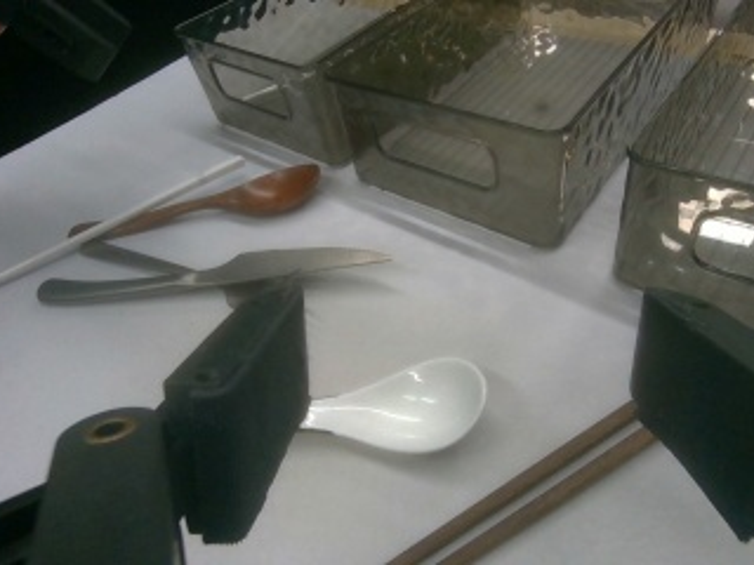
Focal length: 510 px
Operator: how big is the white spoon at column 408, row 408 lengthwise
Give it in mm. Return JSON.
Robot: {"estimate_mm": 67}
Operator: The white spoon at column 408, row 408 — depth (mm)? Return JSON.
Robot: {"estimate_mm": 234}
Operator: How broad is the white spoon at column 408, row 408 (mm)? Return JSON.
Robot: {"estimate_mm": 36}
